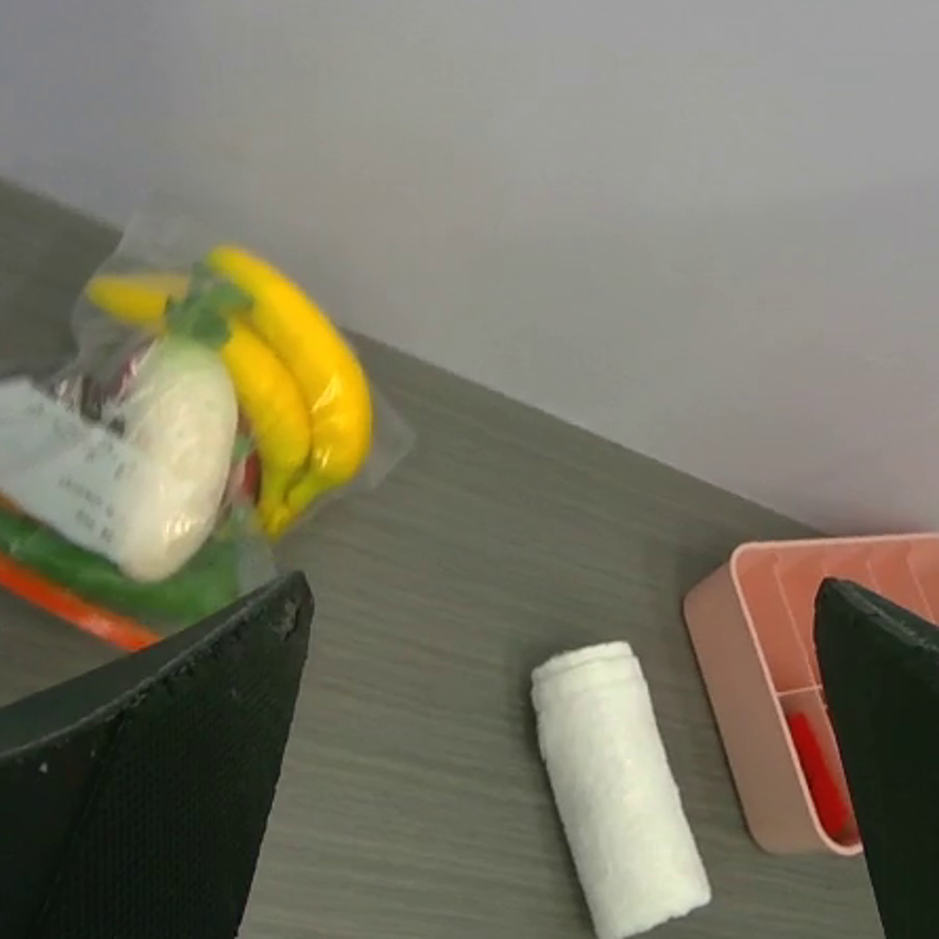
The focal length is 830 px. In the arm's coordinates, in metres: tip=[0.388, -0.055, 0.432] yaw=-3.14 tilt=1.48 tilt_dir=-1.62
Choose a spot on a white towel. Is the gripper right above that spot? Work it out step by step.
White towel: pixel (634, 847)
Going straight down, the gripper lands at: (218, 899)
Gap right in the image ≈ 0.233 m
Gap up in the image ≈ 0.039 m
Image right, in the arm's axes = (cos(yaw), sin(yaw)) = (cos(-3.14), sin(-3.14)) = (-1.000, -0.002)
Image up, in the arm's axes = (-sin(yaw), cos(yaw)) = (0.002, -1.000)
Move = gap right × image right + gap up × image up = 0.233 × (-1.000, -0.002) + 0.039 × (0.002, -1.000) = (-0.233, -0.039) m
Goal = tip + move = (0.388, -0.055) + (-0.233, -0.039) = (0.155, -0.094) m
Length of the move = √((-0.233)² + (-0.039)²) = 0.236 m
Lined up (within 0.02 m)? 0.236 ≥ 0.02, so no
